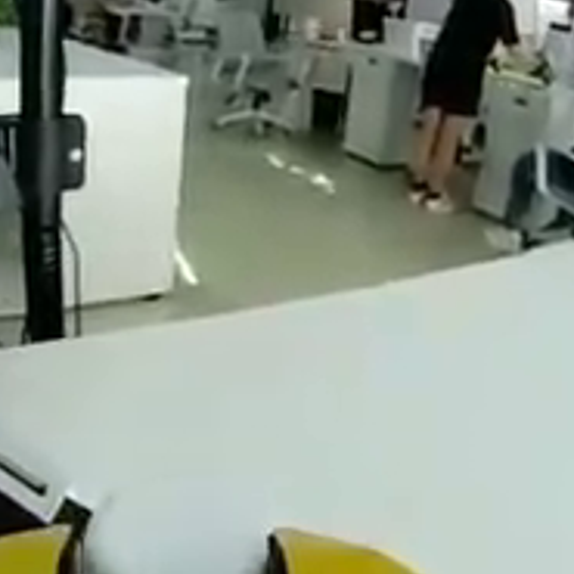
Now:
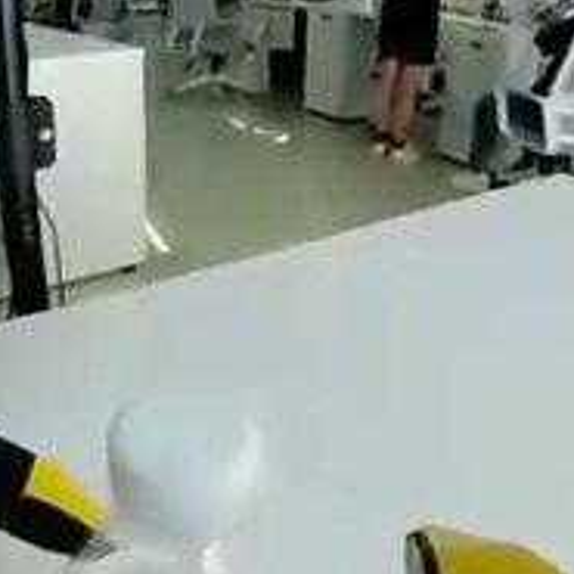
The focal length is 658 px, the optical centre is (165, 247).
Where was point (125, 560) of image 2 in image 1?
out of view
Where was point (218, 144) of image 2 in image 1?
[254, 179]
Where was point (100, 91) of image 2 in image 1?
[139, 116]
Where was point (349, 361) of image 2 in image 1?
[372, 424]
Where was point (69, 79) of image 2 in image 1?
[108, 101]
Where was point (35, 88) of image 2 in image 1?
[70, 106]
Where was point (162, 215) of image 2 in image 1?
[192, 246]
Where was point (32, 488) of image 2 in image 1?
moved
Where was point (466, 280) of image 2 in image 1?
[501, 346]
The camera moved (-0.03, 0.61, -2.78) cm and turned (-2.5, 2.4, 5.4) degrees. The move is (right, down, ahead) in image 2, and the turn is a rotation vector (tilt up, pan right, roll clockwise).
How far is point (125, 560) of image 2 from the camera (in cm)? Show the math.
Match in image 1: out of view, so can't triangulate
Estimated depth ≈ 14.0 cm
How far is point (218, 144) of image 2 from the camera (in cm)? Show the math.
Match in image 1: (254, 179)
Lens distortion: small
Without the rotation = (254, 179) rotated by (2.5, -2.4, -5.4) degrees = (218, 143)
Shift in y = 143 − 144 = -1 px, too small to triangulate
Estimated depth ≈ 363.0 cm
